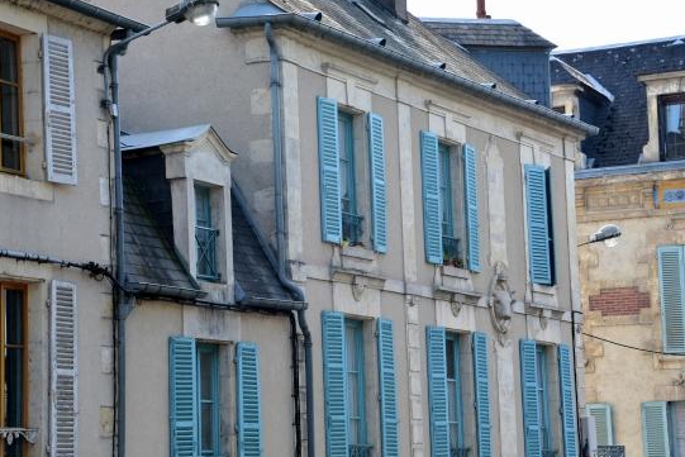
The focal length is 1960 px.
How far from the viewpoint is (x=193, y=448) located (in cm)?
1738

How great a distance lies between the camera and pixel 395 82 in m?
21.8

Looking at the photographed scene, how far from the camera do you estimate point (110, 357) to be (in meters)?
16.3

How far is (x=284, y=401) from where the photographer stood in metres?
18.9

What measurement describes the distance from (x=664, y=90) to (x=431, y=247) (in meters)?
12.2

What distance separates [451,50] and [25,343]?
11804mm

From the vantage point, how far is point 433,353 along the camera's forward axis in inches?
853

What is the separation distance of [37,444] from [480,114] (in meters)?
9.78

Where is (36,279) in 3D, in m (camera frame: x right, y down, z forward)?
(-2.42, 0.40, 15.50)

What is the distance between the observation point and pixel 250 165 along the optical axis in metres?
19.6

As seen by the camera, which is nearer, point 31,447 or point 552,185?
point 31,447

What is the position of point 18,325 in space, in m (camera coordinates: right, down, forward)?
(-2.55, 0.77, 15.46)

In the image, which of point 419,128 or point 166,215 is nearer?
point 166,215

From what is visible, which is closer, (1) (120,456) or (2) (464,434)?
(1) (120,456)

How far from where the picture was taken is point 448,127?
22862 millimetres

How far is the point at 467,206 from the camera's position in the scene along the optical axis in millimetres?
22799

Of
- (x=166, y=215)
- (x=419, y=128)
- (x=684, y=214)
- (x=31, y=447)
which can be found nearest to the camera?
(x=31, y=447)

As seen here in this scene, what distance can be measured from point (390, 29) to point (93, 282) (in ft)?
28.8

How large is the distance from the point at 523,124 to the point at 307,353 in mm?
6685

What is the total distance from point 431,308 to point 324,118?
2875 millimetres

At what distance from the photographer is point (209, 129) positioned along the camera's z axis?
18340 mm

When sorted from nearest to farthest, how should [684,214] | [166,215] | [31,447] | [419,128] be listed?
1. [31,447]
2. [166,215]
3. [419,128]
4. [684,214]

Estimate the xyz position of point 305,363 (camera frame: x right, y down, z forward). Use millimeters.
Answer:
(-359, 1324, 19131)
